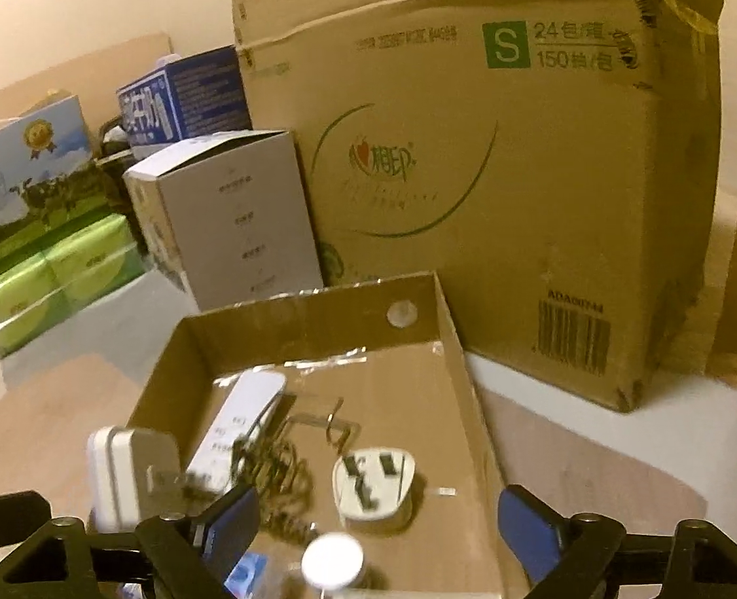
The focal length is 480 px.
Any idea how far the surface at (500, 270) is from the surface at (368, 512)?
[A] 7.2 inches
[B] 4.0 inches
[A] 7.2 inches
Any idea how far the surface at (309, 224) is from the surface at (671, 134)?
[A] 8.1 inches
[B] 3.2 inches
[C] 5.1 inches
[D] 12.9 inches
[D] 12.9 inches
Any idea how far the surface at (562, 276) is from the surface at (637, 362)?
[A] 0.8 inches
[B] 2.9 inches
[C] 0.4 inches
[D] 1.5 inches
[B] 2.9 inches
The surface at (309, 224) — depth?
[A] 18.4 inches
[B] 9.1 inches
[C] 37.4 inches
[A] 18.4 inches
